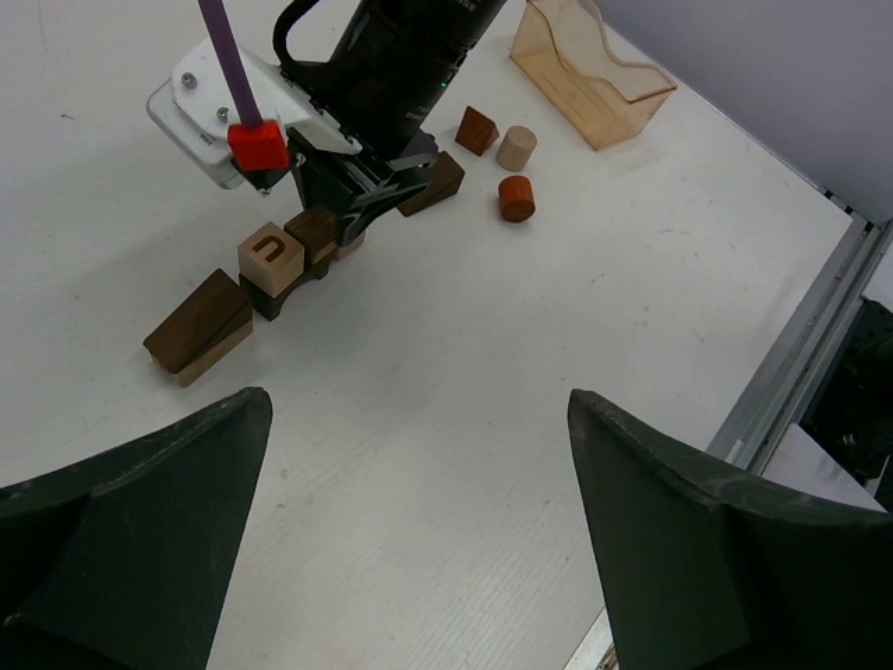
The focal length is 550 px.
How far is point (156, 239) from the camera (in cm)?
39.2
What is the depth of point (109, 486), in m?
0.081
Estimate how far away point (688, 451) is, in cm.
9.8
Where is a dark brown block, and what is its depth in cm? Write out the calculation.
Pixel: (448, 175)
Opposite edges: (416, 213), (455, 164)
Apparent span = sqrt((455 - 416)^2 + (213 - 164)^2) = 63 px
Actual span: about 5.4 cm
Distance from the camera = focal length * actual span / apparent span = 550 * 5.4 / 63 = 47.1 cm
